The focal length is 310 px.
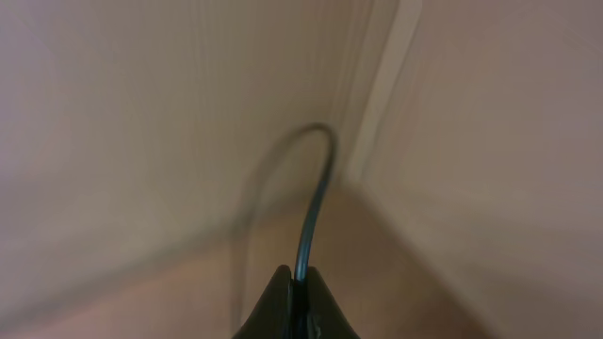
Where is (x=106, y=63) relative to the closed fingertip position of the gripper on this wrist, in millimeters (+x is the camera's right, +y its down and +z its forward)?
(-126, -104, 105)

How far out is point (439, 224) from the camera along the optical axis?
1.135ft

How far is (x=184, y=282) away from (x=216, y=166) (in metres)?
0.154

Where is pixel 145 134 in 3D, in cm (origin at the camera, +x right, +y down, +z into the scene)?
(-12.5, -2.8, 24.8)

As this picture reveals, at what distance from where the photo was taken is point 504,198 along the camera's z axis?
27.2 centimetres

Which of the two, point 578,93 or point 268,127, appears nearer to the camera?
point 578,93

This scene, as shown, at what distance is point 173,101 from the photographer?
243 mm

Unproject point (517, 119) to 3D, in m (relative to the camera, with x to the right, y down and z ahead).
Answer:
(0.175, -0.040, 0.242)

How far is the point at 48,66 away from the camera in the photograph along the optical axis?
18.4 centimetres

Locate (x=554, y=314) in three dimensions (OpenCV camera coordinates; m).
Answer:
(0.227, 0.130, 0.268)

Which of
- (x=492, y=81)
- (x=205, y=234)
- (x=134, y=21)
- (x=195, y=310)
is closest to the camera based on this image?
(x=134, y=21)

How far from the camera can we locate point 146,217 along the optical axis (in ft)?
1.013

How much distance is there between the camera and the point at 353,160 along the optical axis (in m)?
0.441

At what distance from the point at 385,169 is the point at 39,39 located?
35.0 cm

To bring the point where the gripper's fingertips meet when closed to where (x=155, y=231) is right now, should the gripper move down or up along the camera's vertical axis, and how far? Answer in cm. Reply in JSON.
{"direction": "down", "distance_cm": 3.2}

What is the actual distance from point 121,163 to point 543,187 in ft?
1.129

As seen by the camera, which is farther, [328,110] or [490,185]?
[328,110]

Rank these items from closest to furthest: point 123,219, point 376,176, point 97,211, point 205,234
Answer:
point 97,211, point 123,219, point 205,234, point 376,176

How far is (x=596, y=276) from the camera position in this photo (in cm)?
23.1

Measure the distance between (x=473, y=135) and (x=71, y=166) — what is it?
1.110 feet

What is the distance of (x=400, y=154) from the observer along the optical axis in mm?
364

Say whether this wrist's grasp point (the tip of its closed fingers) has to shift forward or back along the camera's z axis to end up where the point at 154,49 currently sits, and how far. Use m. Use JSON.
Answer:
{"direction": "forward", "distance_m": 0.115}

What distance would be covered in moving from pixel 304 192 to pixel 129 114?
10.34 inches

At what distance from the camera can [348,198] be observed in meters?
0.478

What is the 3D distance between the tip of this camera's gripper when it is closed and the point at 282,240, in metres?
0.327

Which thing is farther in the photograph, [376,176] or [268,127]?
[376,176]

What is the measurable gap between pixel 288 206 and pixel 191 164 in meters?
0.183
